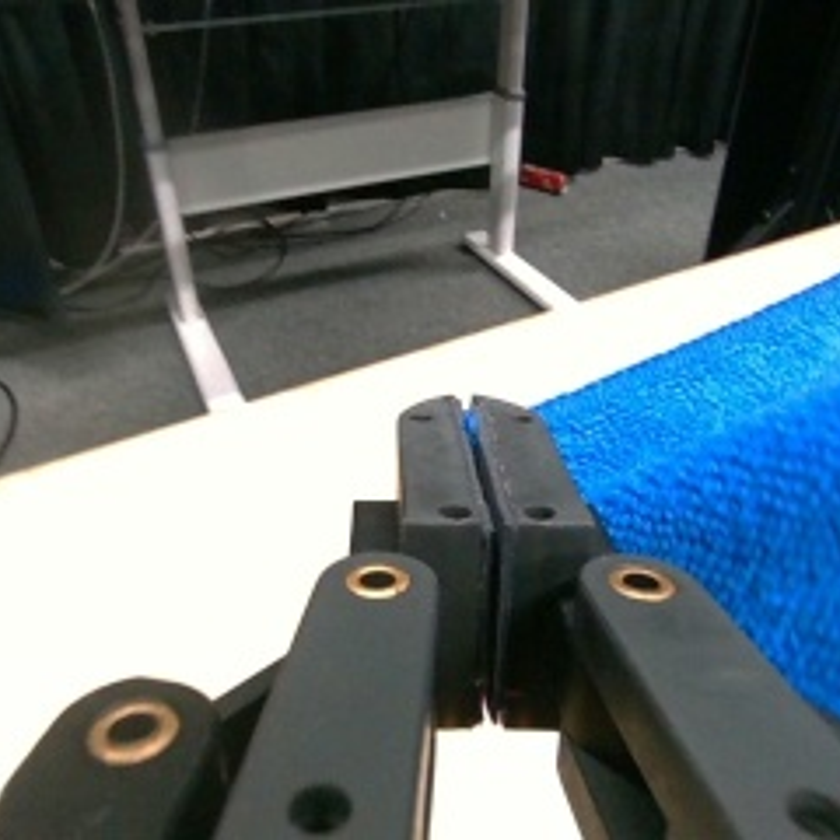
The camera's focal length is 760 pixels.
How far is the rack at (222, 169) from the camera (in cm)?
157.7
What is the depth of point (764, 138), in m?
1.300
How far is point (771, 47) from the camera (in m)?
1.210
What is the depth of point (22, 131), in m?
1.590
